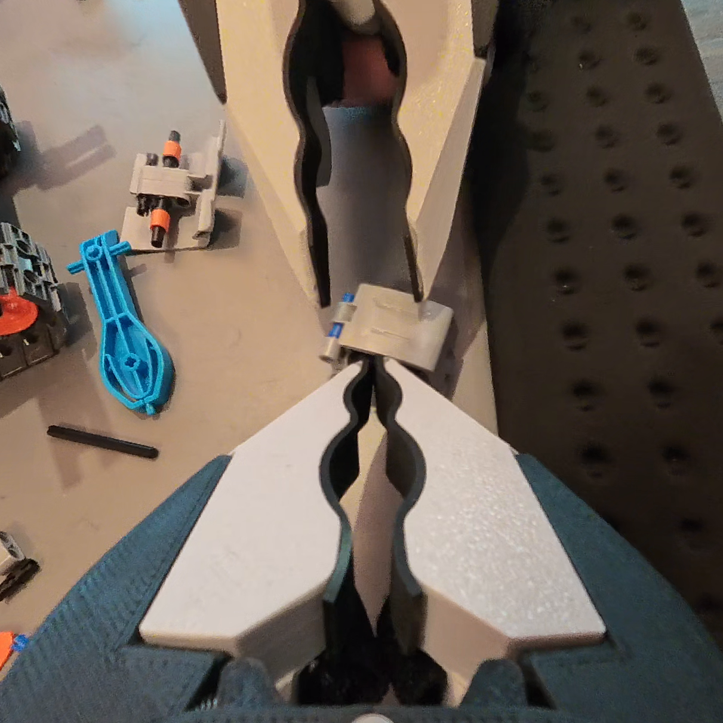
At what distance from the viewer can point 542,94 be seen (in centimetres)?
21.0

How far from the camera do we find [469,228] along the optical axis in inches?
8.36

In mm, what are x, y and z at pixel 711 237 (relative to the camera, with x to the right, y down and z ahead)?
(124, -42, 172)

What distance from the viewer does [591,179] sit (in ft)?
0.619

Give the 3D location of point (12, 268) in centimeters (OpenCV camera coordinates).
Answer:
(-12.9, -3.2, 18.8)

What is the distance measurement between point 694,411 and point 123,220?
0.250 metres

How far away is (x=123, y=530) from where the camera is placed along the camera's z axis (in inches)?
6.90

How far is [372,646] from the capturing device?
0.480ft

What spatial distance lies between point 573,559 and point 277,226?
0.128 metres

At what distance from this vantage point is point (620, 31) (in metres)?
0.220

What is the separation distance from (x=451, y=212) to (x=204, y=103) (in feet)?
0.600

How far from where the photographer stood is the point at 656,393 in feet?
0.493

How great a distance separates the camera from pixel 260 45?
147mm

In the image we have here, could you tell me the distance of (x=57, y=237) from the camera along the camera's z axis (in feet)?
0.797

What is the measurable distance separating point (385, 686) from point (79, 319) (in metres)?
0.195

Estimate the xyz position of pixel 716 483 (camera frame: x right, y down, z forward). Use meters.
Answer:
(0.106, 0.037, 0.136)
